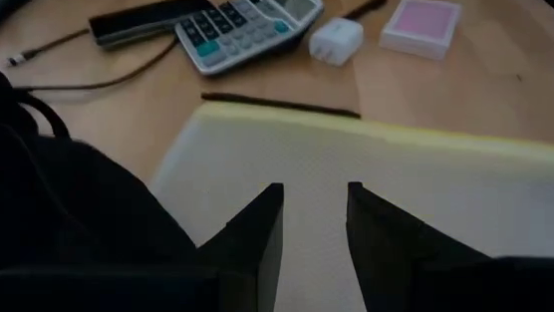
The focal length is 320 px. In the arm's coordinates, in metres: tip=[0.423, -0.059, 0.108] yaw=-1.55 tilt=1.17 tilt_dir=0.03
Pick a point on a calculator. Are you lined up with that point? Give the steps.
Calculator: at (247, 23)
Going straight down, the gripper lands at: (301, 310)
Error right in the image ~ -0.046 m
Error up in the image ~ 0.284 m
Image right, in the arm's axes = (cos(yaw), sin(yaw)) = (cos(-1.55), sin(-1.55)) = (0.021, -1.000)
Image up, in the arm's axes = (-sin(yaw), cos(yaw)) = (1.000, 0.021)
Move = error right * image right + error up * image up = -0.046 * (0.021, -1.000) + 0.284 * (1.000, 0.021) = (0.283, 0.052) m
Goal = tip + move = (0.423, -0.059) + (0.283, 0.052) = (0.706, -0.007) m
Length of the move = sqrt(0.283**2 + 0.052**2) = 0.288 m
Lined up (within 0.02 m)? 0.288 >= 0.02, so no
